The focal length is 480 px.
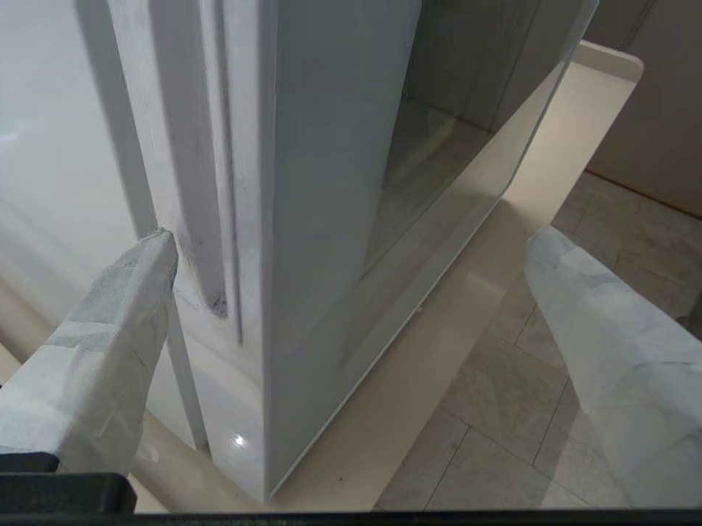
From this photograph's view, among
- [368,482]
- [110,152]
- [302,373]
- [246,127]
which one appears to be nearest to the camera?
[246,127]

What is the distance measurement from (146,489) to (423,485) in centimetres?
105.6

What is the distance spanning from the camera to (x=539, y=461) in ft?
4.178

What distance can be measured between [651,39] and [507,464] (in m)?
1.549

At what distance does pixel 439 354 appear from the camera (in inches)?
14.19

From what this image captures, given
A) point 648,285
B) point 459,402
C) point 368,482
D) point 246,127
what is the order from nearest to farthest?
point 246,127, point 368,482, point 459,402, point 648,285

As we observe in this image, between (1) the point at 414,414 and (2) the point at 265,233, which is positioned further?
(1) the point at 414,414

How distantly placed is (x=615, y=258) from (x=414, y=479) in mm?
1157

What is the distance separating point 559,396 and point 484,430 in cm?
27.0

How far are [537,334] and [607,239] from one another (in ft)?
1.967

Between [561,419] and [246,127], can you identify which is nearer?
[246,127]

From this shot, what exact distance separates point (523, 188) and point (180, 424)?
0.418 meters

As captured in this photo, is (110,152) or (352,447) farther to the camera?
(352,447)

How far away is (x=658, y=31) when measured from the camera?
1.736 m

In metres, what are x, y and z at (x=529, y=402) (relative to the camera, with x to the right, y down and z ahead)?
(0.503, 0.399, 1.382)

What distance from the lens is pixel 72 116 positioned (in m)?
0.122

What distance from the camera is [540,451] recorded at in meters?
1.289

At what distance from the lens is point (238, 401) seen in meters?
0.186

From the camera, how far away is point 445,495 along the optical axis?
117.5cm

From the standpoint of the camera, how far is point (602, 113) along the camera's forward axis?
0.668m

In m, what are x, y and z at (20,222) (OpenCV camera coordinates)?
(-0.160, -0.020, 0.216)

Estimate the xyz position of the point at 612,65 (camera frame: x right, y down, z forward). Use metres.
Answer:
(0.389, -0.296, 0.744)

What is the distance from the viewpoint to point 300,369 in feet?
0.616
